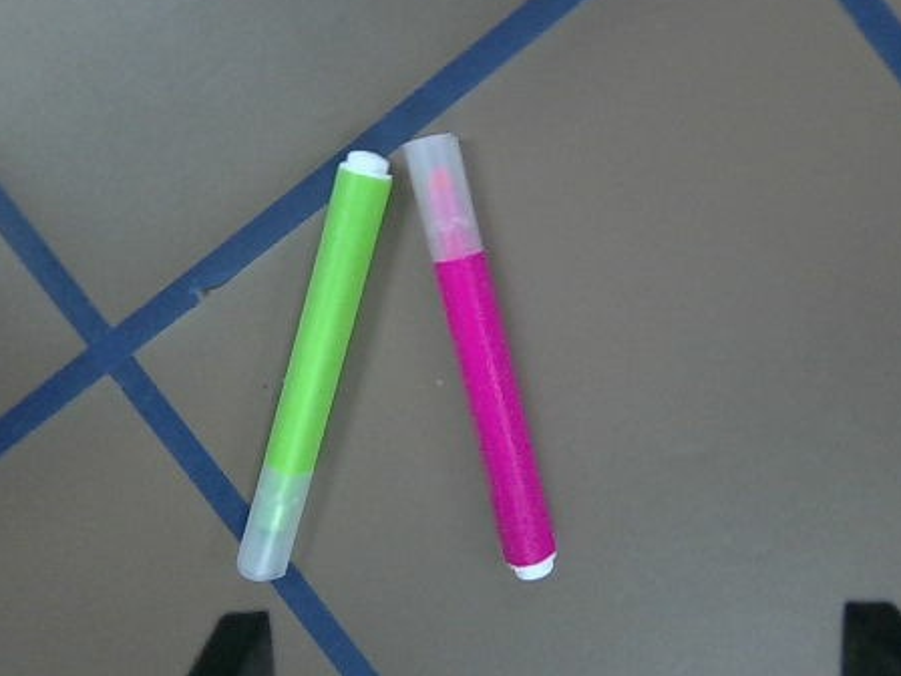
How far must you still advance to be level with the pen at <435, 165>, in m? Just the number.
0.12

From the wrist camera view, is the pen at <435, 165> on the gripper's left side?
Yep.

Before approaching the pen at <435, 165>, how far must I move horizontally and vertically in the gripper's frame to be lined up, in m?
left by 0.03 / up by 0.08

